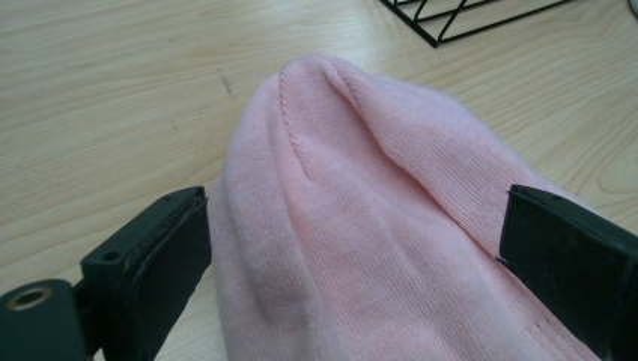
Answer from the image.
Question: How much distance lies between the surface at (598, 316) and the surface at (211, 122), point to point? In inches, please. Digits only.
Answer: 8.0

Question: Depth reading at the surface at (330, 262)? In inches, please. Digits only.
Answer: 6.0

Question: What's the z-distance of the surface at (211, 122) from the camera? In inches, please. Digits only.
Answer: 8.4

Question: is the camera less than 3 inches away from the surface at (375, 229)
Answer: no

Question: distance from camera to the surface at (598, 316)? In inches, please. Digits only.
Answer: 2.6

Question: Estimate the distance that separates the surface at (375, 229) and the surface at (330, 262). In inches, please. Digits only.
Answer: 1.1

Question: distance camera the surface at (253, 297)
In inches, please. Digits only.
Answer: 5.4

